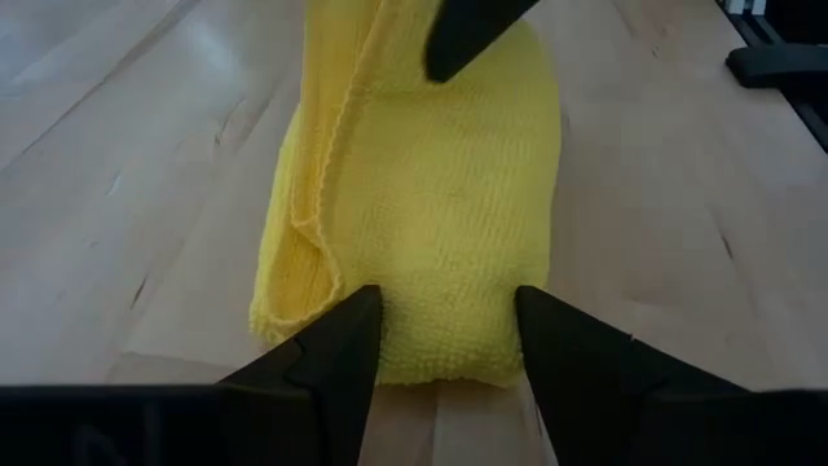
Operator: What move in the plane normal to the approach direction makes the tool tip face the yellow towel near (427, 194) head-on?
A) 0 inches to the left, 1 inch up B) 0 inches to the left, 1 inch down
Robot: A
